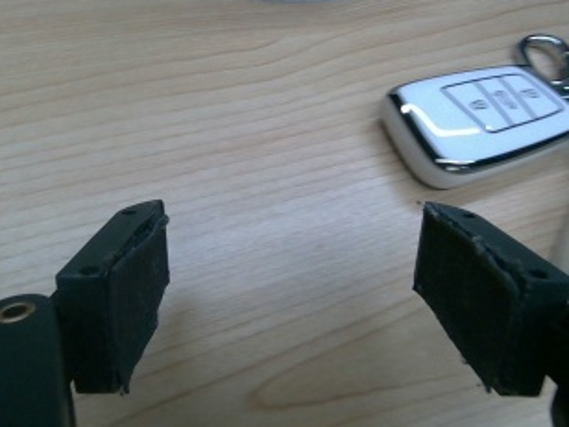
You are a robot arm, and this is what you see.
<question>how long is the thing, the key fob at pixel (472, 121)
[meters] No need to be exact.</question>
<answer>About 0.06 m, I think.</answer>
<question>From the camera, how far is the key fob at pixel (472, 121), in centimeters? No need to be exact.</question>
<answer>The depth is 13 cm.</answer>
